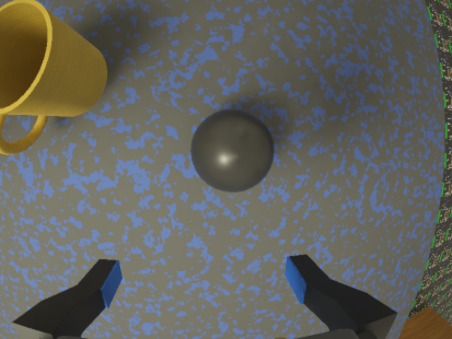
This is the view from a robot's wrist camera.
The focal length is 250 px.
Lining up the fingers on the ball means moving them 2.0 cm right and 4.8 cm up.
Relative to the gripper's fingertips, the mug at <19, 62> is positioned 15.8 cm left, 12.7 cm up and 7.9 cm forward.
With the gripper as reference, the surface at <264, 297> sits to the right.
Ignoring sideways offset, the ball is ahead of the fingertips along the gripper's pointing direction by 6.6 cm.
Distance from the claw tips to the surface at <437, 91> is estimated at 39.2 cm.
